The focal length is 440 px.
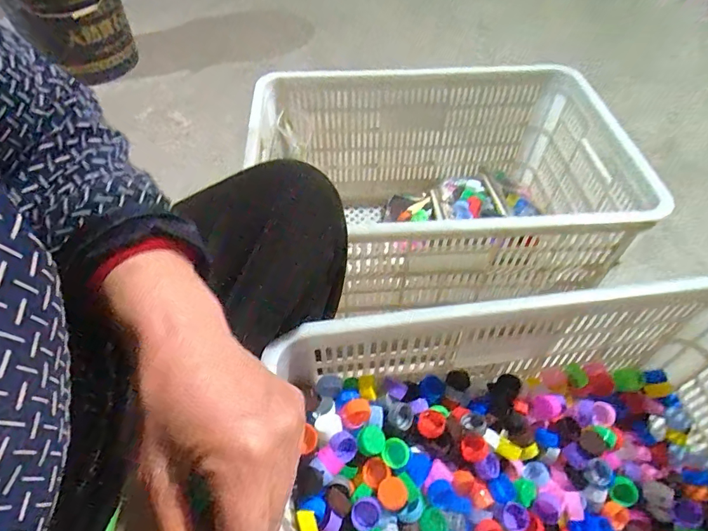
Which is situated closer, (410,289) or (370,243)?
(370,243)

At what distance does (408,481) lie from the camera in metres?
0.519

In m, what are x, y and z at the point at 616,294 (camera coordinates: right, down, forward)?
(0.307, 0.034, 0.514)

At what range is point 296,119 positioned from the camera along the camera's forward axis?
34.55 inches

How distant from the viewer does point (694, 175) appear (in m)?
1.197

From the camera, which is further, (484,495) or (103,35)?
(103,35)

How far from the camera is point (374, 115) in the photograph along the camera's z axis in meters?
0.864

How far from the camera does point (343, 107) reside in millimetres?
854

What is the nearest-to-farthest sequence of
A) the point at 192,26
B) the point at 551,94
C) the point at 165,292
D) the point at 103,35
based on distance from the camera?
1. the point at 165,292
2. the point at 551,94
3. the point at 103,35
4. the point at 192,26

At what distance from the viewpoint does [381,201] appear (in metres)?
1.022

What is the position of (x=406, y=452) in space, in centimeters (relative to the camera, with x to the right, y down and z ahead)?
(6.4, 22.6, 52.8)

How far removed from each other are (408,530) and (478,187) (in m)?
0.667

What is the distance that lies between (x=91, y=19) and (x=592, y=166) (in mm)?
1327

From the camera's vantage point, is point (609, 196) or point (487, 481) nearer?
point (487, 481)

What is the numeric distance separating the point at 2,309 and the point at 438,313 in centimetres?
41.9

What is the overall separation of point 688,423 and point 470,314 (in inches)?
15.44

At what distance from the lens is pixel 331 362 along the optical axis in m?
0.535

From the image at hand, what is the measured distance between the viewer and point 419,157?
969mm

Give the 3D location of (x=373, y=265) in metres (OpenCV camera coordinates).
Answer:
(0.030, 0.000, 0.660)

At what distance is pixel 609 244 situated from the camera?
2.127ft

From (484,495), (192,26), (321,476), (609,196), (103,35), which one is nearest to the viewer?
(321,476)

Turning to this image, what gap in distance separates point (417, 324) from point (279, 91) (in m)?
0.567

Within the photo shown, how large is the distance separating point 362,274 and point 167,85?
1.004 metres
